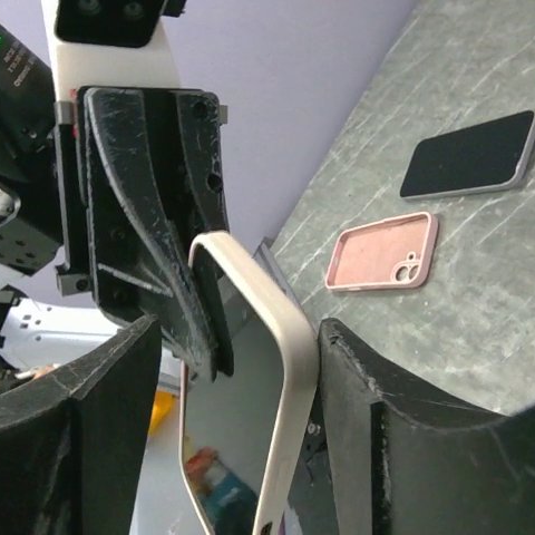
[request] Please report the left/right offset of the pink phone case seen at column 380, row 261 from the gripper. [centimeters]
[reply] Right by 13.2 cm.
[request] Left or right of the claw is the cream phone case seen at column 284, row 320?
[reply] Right.
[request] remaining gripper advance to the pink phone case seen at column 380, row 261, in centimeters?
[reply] 25.2 cm.
